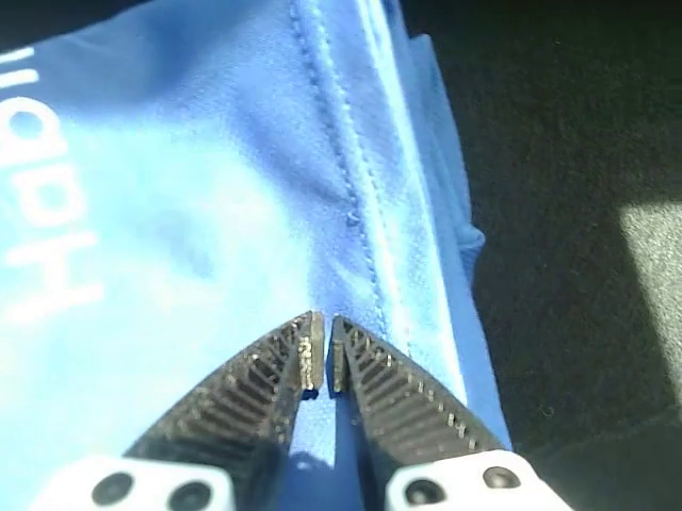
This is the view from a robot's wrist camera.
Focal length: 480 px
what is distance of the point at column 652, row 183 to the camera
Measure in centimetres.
23.5 centimetres.
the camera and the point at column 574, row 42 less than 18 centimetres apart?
No.
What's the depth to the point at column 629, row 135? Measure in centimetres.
23.5 centimetres.
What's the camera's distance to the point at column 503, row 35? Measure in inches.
8.8 inches.
